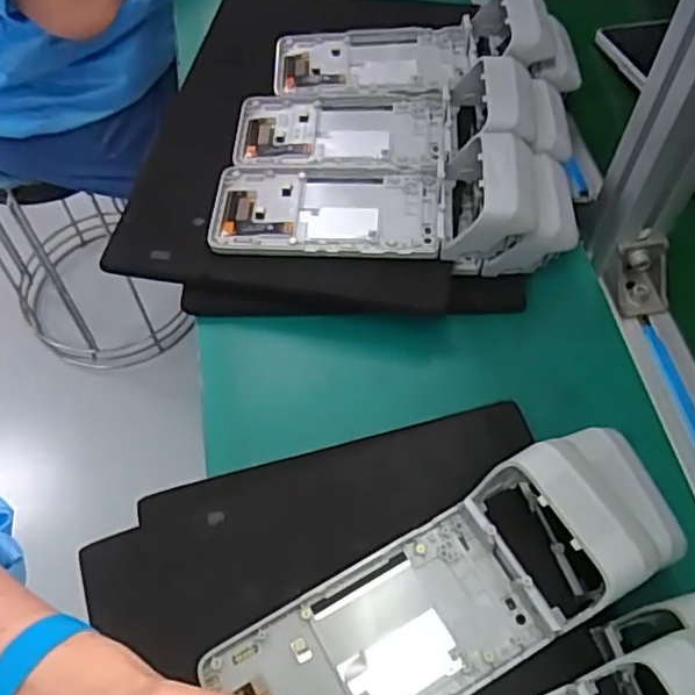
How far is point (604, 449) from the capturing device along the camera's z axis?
0.383 metres

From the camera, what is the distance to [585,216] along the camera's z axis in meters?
0.521

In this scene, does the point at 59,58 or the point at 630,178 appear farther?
the point at 59,58

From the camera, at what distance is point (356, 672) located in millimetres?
347

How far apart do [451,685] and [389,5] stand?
1.770 ft

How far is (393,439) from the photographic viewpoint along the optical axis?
43.3 cm

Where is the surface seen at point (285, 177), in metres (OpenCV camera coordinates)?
(-0.047, -0.126, 0.519)

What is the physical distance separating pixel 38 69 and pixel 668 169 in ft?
2.046

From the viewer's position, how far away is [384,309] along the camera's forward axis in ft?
1.603

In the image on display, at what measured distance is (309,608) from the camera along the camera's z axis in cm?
36.2

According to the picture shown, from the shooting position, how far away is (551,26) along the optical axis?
52.1cm

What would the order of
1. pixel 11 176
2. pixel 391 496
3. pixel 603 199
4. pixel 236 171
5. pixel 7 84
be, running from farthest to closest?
pixel 11 176 → pixel 7 84 → pixel 236 171 → pixel 603 199 → pixel 391 496

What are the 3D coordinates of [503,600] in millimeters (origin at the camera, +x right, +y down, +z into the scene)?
(81, 132, 363)

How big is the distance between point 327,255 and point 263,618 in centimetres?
24.2

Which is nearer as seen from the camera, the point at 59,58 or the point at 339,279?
the point at 339,279

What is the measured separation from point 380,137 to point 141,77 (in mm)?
416

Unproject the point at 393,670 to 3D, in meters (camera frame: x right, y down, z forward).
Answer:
(0.023, 0.161, 0.347)

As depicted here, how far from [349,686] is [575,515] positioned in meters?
0.140

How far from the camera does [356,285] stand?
47.9cm

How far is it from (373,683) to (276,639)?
2.12 inches

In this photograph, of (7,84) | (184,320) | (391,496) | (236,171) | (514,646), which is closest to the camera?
(514,646)

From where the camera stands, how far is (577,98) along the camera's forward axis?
652mm

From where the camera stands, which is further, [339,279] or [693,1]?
[339,279]
